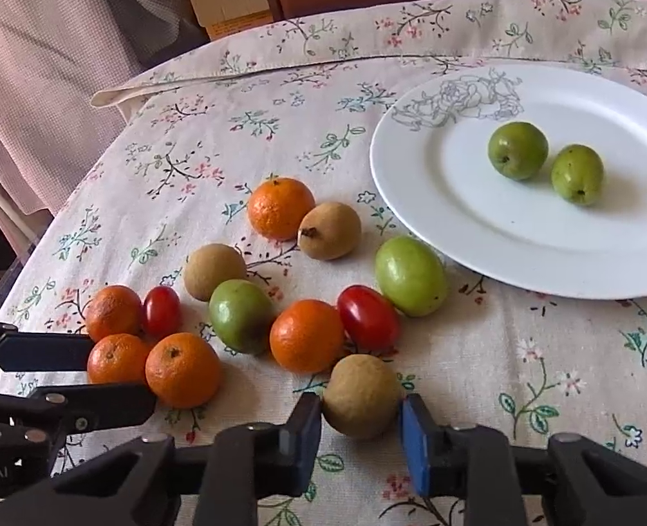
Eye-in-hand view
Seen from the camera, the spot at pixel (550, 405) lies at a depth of 15.6 cm.
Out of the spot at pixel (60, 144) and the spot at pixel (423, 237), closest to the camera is the spot at pixel (423, 237).
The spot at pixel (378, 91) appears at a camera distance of 32.6 cm.
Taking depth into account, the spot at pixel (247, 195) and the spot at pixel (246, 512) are 23.3 cm apart.
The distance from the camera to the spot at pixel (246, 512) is 6.4 cm.
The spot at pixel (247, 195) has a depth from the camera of 28.1 cm.
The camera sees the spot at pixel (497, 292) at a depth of 19.3 cm.
